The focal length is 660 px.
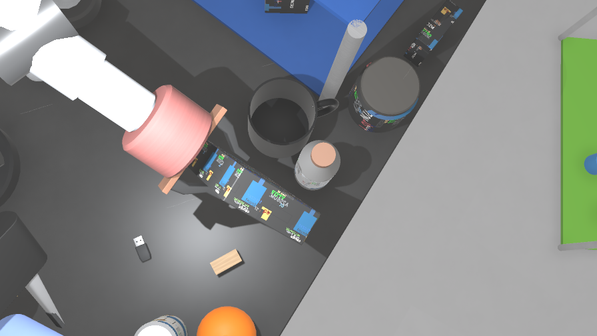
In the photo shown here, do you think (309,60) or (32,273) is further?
(309,60)

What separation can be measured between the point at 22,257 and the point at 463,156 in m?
1.443

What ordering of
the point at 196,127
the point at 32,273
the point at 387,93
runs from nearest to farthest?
the point at 196,127
the point at 32,273
the point at 387,93

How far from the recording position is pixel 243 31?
38.37 inches

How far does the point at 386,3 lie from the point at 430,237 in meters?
0.975

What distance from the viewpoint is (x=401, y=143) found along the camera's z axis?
1.873 m

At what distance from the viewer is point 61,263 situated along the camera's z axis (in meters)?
0.913

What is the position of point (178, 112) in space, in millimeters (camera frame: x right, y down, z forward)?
(-110, -51, 608)

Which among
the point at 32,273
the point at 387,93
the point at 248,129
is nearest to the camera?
the point at 32,273

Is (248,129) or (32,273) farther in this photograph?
(248,129)

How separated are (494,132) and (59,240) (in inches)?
52.70

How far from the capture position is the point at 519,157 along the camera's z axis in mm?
1891

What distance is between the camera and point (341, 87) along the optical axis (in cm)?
98.1

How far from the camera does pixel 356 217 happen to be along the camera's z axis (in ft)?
6.006

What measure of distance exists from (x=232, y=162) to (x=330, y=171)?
250mm

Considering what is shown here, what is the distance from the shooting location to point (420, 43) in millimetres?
923

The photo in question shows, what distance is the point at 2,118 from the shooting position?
36.92 inches

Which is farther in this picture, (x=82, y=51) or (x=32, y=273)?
(x=32, y=273)

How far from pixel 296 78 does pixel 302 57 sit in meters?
0.033

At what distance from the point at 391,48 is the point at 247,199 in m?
0.486

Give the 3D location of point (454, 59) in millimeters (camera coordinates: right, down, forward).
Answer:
(453, -316, 1924)

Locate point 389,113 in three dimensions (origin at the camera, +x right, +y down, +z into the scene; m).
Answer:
(0.119, -0.072, 0.870)

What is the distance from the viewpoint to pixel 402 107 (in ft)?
2.860
